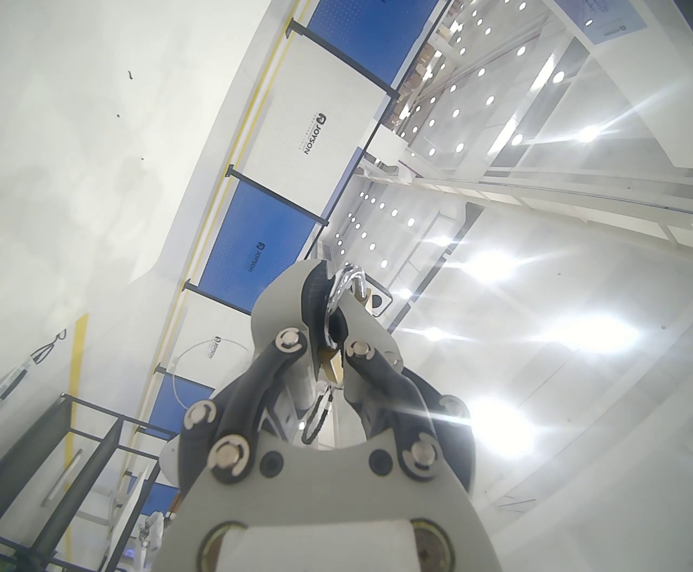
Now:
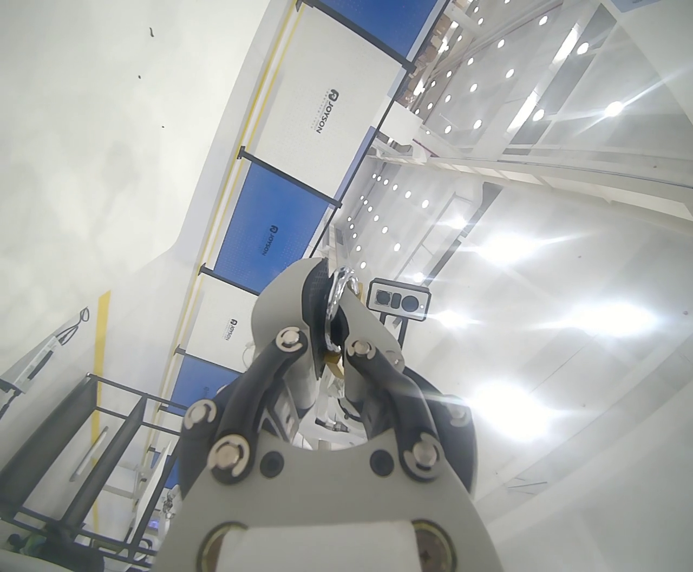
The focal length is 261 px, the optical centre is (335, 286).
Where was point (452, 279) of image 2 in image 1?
[438, 295]
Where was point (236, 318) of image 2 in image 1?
[220, 335]
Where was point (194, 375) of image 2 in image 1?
[174, 395]
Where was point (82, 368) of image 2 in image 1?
[57, 388]
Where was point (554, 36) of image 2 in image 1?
[532, 66]
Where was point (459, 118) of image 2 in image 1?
[443, 142]
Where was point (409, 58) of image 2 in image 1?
[394, 86]
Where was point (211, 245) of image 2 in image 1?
[196, 261]
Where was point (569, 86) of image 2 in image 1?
[546, 113]
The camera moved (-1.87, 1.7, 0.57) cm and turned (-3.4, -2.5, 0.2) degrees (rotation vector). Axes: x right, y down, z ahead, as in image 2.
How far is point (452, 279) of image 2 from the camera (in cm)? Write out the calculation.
Same point in image 1: (438, 295)
Lens distortion: small
With the camera's turn undone = (438, 295) rotated by (3.4, 2.5, -0.2) degrees = (451, 279)
Parallax in x = 451 - 452 = -1 px, too small to triangulate
Estimated depth ~ 514.4 cm
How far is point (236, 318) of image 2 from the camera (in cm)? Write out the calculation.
Same point in image 1: (220, 335)
Lens distortion: small
With the camera's turn undone = (220, 335) rotated by (3.4, 2.5, -0.2) degrees = (234, 319)
Parallax in x = 234 - 236 = -2 px, too small to triangulate
Estimated depth ~ 373.2 cm
